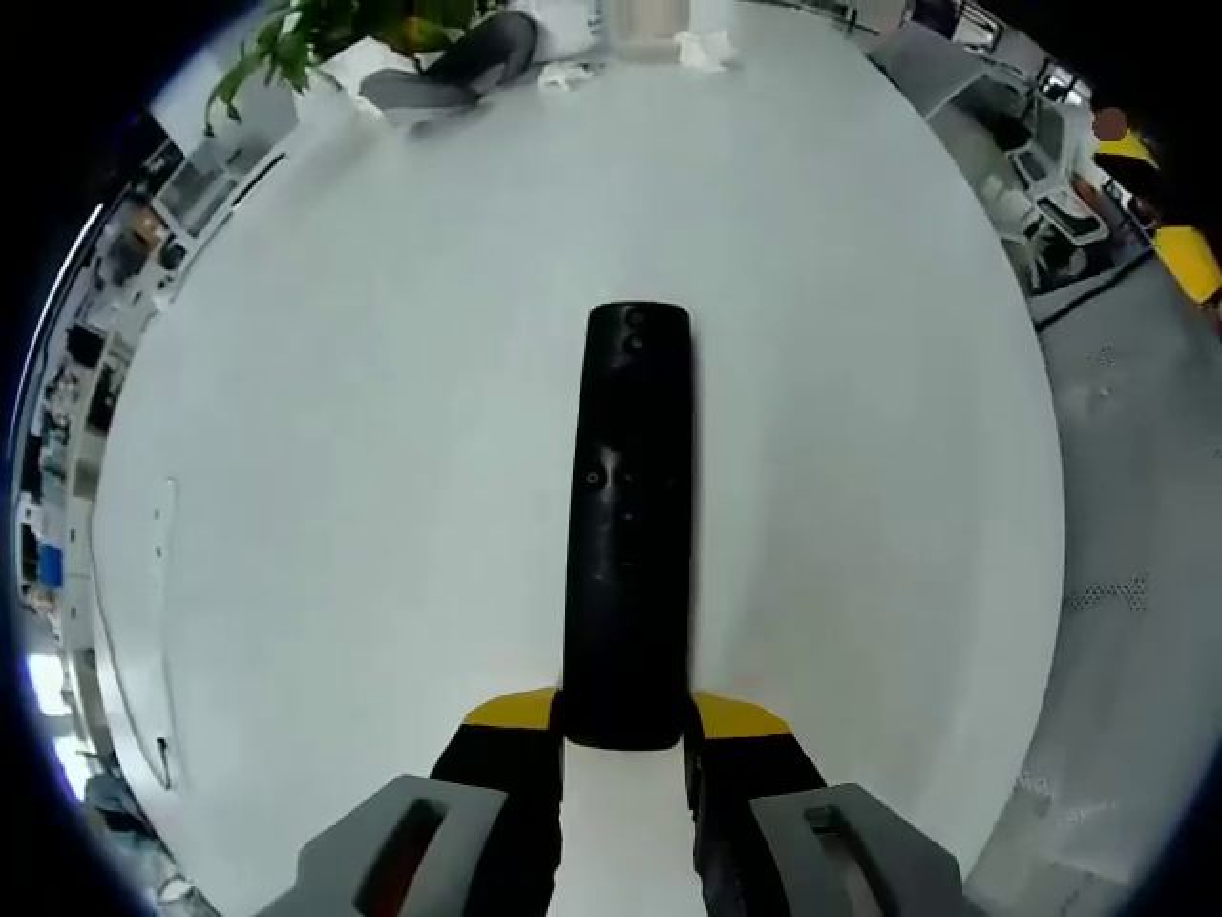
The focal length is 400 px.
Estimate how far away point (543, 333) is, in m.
0.150
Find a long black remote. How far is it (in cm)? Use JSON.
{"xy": [625, 696], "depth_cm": 10.6}
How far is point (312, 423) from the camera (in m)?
0.150
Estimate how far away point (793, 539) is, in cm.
13.0
